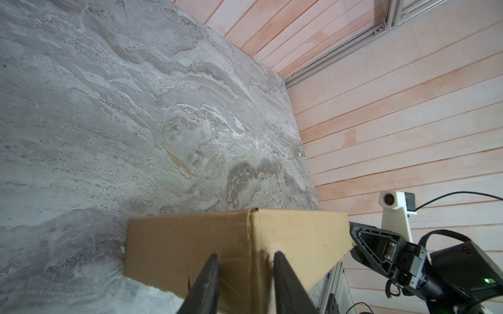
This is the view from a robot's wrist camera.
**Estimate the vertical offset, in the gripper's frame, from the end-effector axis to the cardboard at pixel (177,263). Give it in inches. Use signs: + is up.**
-1.2

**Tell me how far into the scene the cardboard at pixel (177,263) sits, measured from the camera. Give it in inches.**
5.0

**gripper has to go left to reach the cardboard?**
Yes

